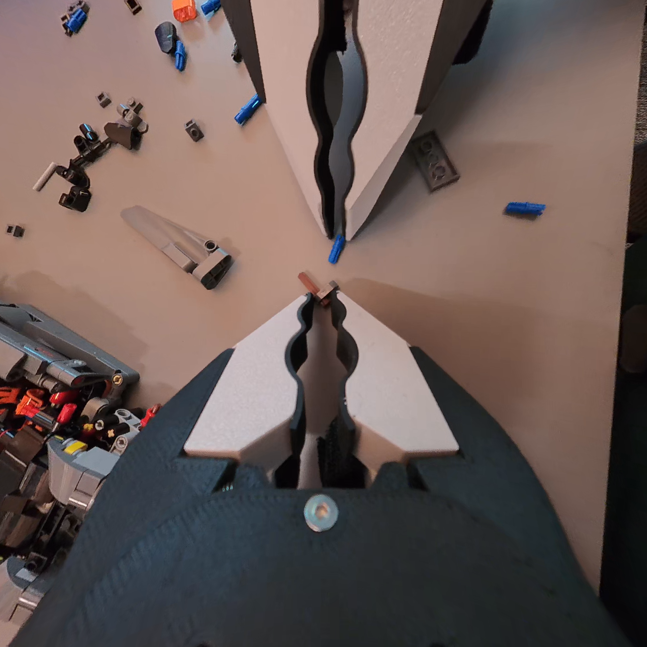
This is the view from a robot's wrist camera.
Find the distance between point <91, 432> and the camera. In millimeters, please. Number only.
145
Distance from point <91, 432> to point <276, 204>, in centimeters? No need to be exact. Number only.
16
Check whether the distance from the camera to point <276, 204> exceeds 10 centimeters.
Yes
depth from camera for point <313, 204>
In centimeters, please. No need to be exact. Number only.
14
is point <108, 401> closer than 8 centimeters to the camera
No
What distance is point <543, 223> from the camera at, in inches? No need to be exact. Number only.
5
